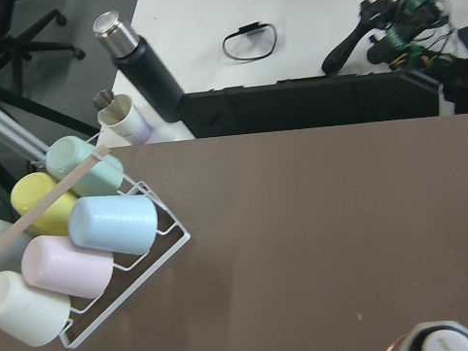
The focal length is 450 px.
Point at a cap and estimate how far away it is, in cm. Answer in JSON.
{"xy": [112, 32], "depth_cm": 72.4}
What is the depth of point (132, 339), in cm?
58.8
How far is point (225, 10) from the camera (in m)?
1.003
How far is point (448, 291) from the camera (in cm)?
49.6
